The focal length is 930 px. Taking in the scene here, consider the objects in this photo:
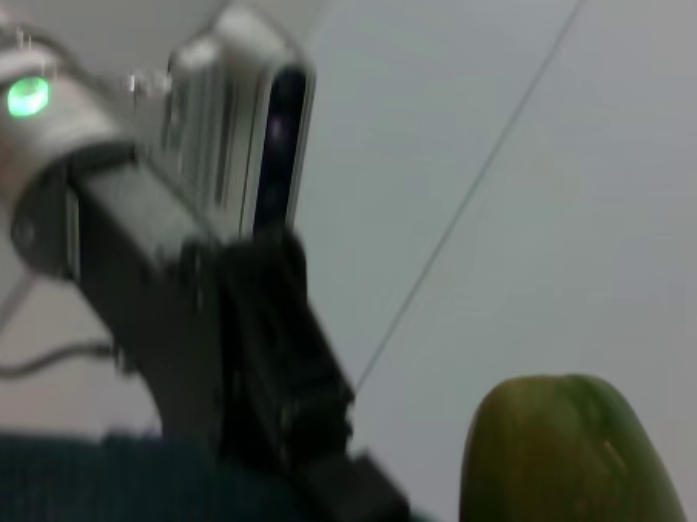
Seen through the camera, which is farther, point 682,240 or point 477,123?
point 477,123

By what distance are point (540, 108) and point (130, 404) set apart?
1.403ft

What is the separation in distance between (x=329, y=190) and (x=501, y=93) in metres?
0.170

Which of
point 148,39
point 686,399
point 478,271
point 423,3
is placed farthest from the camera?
point 148,39

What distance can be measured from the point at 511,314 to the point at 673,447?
0.137m

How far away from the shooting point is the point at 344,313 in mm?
671

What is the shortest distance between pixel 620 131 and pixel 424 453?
0.233 meters

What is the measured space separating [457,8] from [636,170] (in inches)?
11.43

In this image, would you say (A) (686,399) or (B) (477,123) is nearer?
(A) (686,399)

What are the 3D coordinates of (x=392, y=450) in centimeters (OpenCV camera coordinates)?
(2.7, 11.6, 57.3)

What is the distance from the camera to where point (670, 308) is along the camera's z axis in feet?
1.618

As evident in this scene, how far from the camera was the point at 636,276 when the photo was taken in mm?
518

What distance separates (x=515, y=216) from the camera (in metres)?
0.605

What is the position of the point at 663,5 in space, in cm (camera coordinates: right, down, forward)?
(20.8, -16.9, 61.4)

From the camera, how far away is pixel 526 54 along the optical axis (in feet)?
2.252

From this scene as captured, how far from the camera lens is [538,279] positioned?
22.19 inches

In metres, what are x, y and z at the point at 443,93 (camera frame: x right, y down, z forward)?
(0.075, -0.133, 0.735)

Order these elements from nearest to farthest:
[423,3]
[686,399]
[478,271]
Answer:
[686,399] < [478,271] < [423,3]

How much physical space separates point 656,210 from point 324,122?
37.5 cm

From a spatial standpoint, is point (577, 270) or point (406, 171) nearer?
point (577, 270)

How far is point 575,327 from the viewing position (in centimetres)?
52.8

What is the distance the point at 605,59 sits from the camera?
2.050 feet

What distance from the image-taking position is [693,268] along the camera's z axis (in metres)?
0.496
